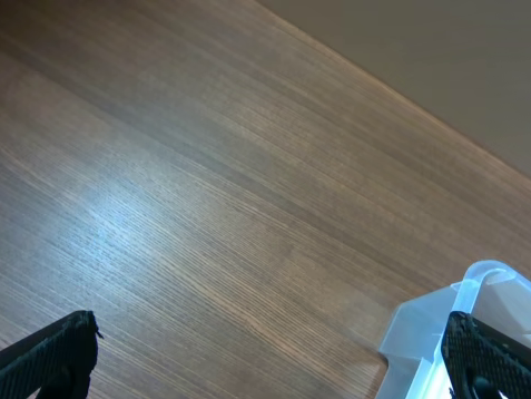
Prompt: Compute the lateral displacement of the container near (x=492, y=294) from the center of the fingertips. (in cm) Answer in JSON. Count right as positive.
Response: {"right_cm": 18.8}

Prompt: Would the hand remain short of the container following a 40 centimeters forward move along its axis? Answer in JSON.
Response: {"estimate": false}

